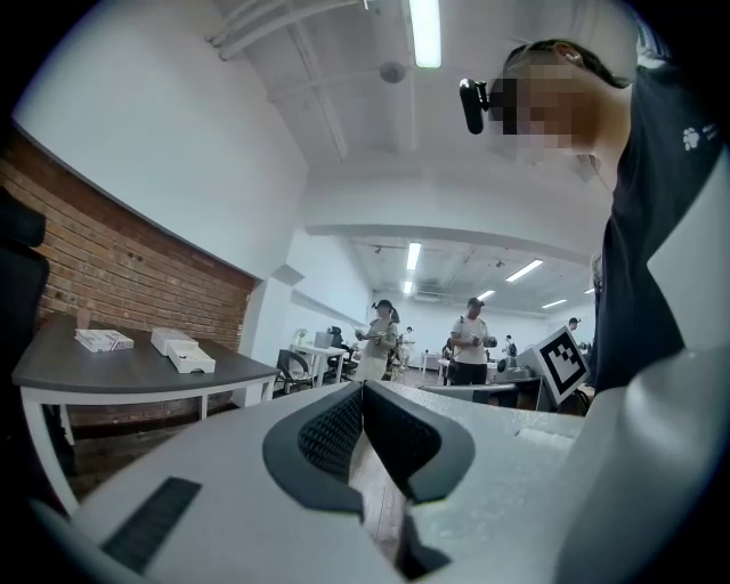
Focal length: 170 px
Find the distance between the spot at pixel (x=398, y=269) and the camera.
Somewhere near 500.0cm.
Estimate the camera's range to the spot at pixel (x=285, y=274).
178.8cm, roughly.
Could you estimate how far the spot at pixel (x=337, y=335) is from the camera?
360.9cm.
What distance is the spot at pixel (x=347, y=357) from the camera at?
It's about 371.3cm away.
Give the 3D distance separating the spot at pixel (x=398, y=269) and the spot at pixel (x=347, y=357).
The distance is about 285.9cm.
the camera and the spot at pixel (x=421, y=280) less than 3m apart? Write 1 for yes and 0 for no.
0
